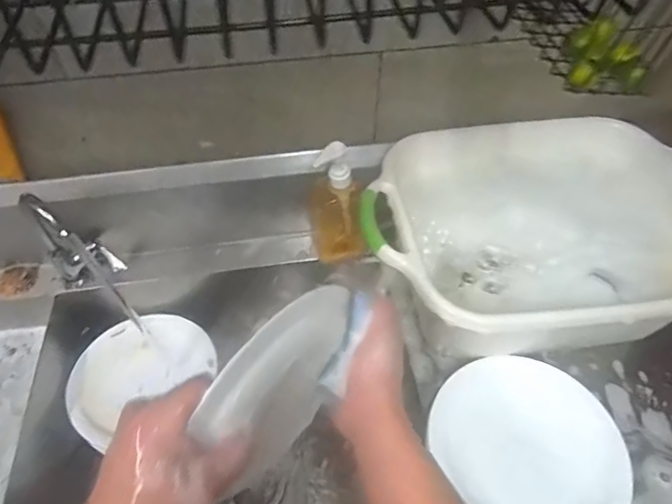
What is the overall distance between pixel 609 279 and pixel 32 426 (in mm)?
827

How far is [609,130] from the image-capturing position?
27.87 inches

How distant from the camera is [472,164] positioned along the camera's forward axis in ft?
2.417

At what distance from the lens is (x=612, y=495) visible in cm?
55.2

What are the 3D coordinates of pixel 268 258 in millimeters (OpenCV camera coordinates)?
(-119, 11, 819)

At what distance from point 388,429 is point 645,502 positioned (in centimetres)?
41.4

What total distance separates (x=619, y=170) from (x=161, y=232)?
716mm

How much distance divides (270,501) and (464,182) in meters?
0.637

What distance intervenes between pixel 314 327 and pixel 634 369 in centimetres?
54.0

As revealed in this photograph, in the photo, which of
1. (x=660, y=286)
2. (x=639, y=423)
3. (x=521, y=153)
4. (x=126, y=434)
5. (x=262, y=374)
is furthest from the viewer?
(x=521, y=153)

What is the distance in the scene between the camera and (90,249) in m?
0.757

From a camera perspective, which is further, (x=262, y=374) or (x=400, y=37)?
(x=400, y=37)

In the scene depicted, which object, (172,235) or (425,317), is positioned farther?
(172,235)

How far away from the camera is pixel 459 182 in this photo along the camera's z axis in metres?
0.730

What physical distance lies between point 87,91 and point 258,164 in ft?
0.806

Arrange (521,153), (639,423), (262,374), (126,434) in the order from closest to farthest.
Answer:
(126,434)
(262,374)
(639,423)
(521,153)

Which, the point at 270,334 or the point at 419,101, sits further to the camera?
the point at 419,101

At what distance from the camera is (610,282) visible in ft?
2.012

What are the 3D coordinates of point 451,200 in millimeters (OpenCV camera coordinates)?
(173, -78, 715)

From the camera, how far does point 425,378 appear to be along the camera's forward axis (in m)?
0.673

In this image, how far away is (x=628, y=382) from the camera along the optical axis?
676 mm

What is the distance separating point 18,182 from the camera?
688 millimetres

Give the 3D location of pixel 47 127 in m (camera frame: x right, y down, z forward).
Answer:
(-0.397, -0.172, 0.636)
